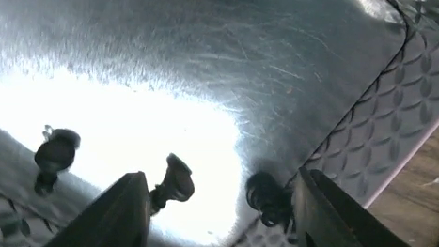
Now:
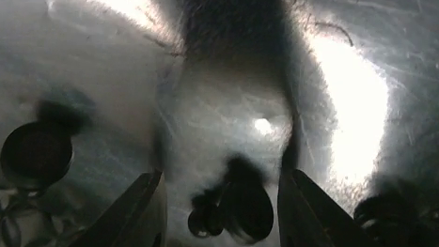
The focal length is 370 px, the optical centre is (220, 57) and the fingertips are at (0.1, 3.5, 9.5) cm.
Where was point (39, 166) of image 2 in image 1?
[58, 157]
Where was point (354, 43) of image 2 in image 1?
[222, 77]
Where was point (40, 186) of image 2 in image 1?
[59, 167]
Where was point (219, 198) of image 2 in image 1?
[163, 182]
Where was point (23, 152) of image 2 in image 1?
[50, 150]
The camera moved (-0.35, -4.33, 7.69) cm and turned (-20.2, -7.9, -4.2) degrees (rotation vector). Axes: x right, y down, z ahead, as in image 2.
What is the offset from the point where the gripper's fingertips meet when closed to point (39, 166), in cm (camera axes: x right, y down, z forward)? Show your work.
Same point in image 1: (58, 157)
Lens distortion: small
Corrected for the turn = (58, 157) rotated by (20.2, 7.9, 4.2) degrees = (118, 13)
Disparity in y = 13 - 166 = -153 px
Pixels from centre = 13 - 57 = -44 px
Depth = (focal length * move down - pixels from centre * move ahead) / disparity = (370 * (-4.33) - (-44) * 7.69) / (-153) = (-1602.1 - (-338.36)) / (-153) = -1263.74 / (-153) = 8.3 cm
Right of the camera = (x - centre x) * depth / focal length = (39 - 220) * 8.3 / 370 = -4.1 cm
Down from the camera = (y - centre y) * depth / focal length = (166 - 57) * 8.3 / 370 = 2.4 cm
Offset = (right, down, depth) - fingertips = (-4.1, 2.4, 8.3) - (0.1, 3.5, 9.5) = (-4.2, -1.1, -1.2) cm
Is that point where the fingertips would close? maybe
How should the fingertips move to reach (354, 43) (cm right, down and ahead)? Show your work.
Same point in image 1: (222, 77)
Lens distortion: small
Corrected for the turn = (222, 77) rotated by (20.2, 7.9, 4.2) degrees = (279, -55)
Disparity in y = -55 - 43 = -98 px
Pixels from centre = -55 - 57 = -112 px
Depth = (focal length * move down - pixels from centre * move ahead) / disparity = (370 * (-4.33) - (-112) * 7.69) / (-98) = (-1602.1 - (-861.28)) / (-98) = -740.82 / (-98) = 7.6 cm
Right of the camera = (x - centre x) * depth / focal length = (354 - 220) * 7.6 / 370 = 2.8 cm
Down from the camera = (y - centre y) * depth / focal length = (43 - 57) * 7.6 / 370 = -0.3 cm
Offset = (right, down, depth) - fingertips = (2.8, -0.3, 7.6) - (0.1, 3.5, 9.5) = (2.7, -3.8, -1.9) cm
Is that point where the fingertips would close? no
